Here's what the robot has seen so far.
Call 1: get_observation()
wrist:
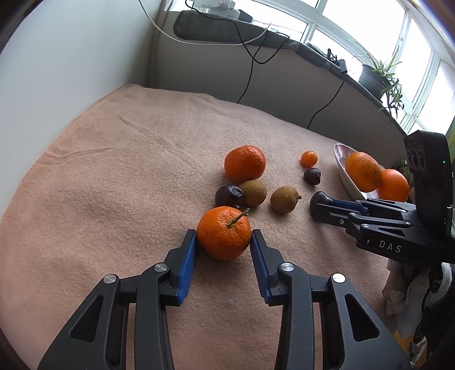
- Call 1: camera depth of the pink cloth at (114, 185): 130 mm
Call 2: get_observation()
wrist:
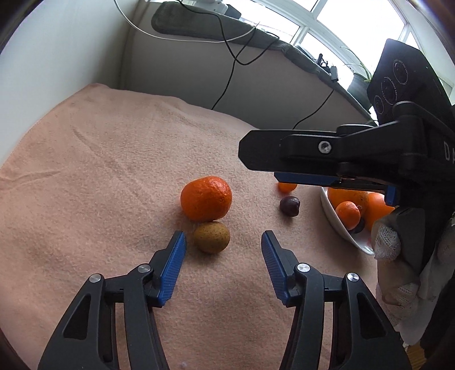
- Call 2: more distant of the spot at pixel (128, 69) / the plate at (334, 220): the spot at pixel (128, 69)
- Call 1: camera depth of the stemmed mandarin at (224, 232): 103 mm
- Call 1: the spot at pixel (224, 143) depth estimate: 215 mm
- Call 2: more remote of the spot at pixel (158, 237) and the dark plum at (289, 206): the dark plum at (289, 206)
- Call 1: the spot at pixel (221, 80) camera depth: 390 mm
